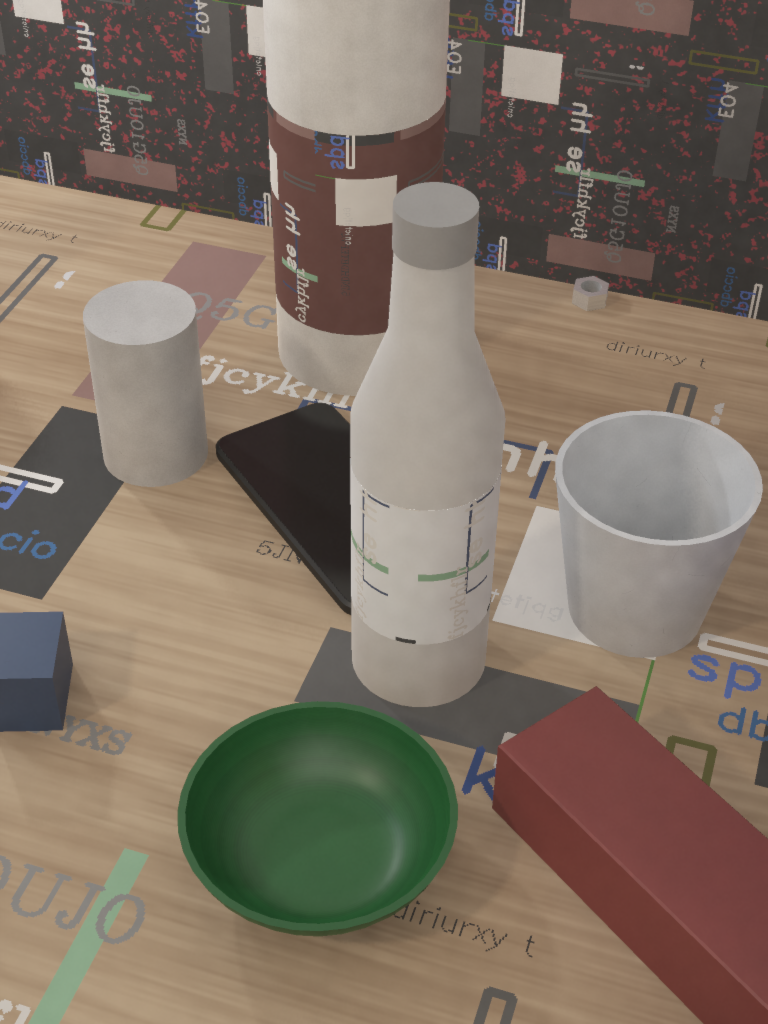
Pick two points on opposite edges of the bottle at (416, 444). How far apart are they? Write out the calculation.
True size ≈ 5.8 cm
Edges: (351, 444), (502, 444)
Size in pixels = 502 - 351 = 151 px
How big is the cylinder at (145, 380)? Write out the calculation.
True size ≈ 10.2 cm
Edges: (136, 281), (156, 486)
Size in pixels = √((156 - 136)² + (486 - 281)²) = 206 px
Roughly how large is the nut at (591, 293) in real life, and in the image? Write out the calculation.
True size ≈ 1.9 cm
Edges: (573, 291), (606, 295)
Size in pixels = √((606 - 573)² + (295 - 291)²) = 33 px
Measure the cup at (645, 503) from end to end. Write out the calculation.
True size ≈ 10.8 cm
Edges: (583, 634), (687, 417)
Size in pixels = √((687 - 583)² + (634 - 417)²) = 241 px
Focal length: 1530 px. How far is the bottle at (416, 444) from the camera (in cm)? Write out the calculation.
Depth = focal length × true size / size in pixels = 1530 × 5.8 / 151 = 58.8 cm
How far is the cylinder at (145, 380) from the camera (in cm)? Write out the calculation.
Depth = focal length × true size / size in pixels = 1530 × 10.2 / 206 = 75.8 cm
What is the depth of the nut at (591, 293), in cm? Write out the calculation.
Depth = focal length × true size / size in pixels = 1530 × 1.9 / 33 = 88.1 cm
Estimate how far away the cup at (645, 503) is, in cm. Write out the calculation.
Depth = focal length × true size / size in pixels = 1530 × 10.8 / 241 = 68.6 cm
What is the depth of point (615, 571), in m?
0.642
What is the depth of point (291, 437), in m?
0.783
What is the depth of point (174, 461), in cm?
75.9
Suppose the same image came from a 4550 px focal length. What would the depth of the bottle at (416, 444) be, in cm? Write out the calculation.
Depth = focal length × true size / size in pixels = 4550 × 5.8 / 151 = 174.8 cm
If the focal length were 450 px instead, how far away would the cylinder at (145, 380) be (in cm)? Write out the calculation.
Depth = focal length × true size / size in pixels = 450 × 10.2 / 206 = 22.3 cm
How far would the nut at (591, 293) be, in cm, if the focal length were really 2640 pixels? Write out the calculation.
Depth = focal length × true size / size in pixels = 2640 × 1.9 / 33 = 152.0 cm
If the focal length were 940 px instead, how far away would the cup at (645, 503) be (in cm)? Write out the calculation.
Depth = focal length × true size / size in pixels = 940 × 10.8 / 241 = 42.1 cm
